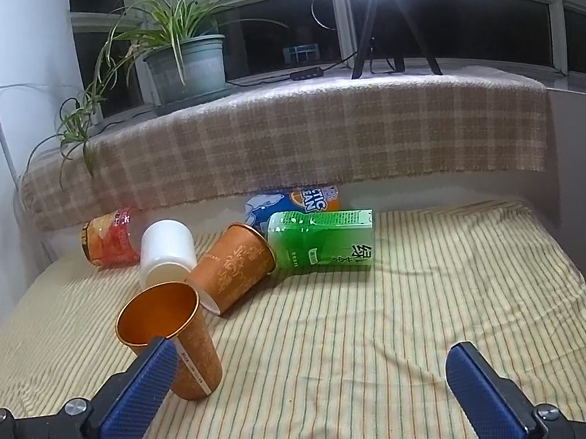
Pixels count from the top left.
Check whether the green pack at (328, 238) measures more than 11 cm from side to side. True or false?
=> False.
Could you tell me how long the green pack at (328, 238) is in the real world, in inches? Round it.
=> 4
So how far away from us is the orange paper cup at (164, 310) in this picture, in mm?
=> 256
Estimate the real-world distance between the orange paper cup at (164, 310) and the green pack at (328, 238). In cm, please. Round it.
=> 18
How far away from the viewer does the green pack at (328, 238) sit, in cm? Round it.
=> 35
